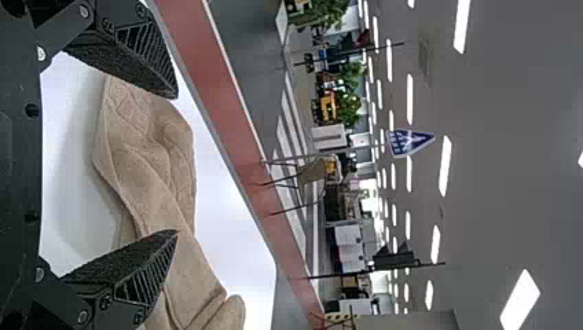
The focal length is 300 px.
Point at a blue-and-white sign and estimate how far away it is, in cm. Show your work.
Location: (407, 140)
Opposite edges: (391, 146), (431, 134)
Size in the image = sqrt((431 - 391)^2 + (146 - 134)^2) = 42 px
Physical size: about 46.4 cm
Distance from the camera = focal length * physical size / size in the image = 300 * 46.4 / 42 = 331.4 cm
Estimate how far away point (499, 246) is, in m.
3.684
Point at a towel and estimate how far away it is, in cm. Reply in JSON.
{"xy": [142, 156], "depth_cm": 34.5}
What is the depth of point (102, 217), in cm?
31.5
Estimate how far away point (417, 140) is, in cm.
324.5
